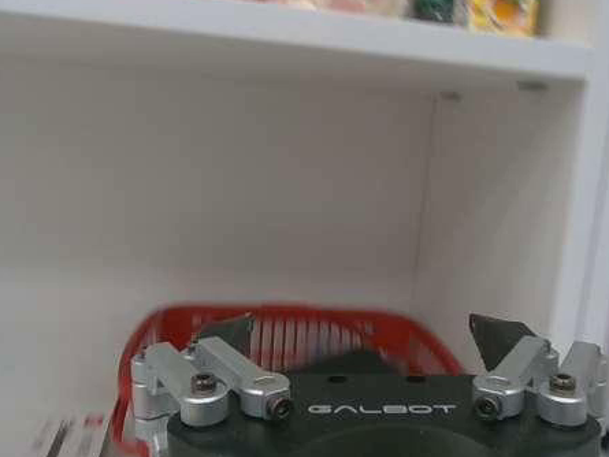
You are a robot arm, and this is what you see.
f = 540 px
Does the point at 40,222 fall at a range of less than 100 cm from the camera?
Yes.
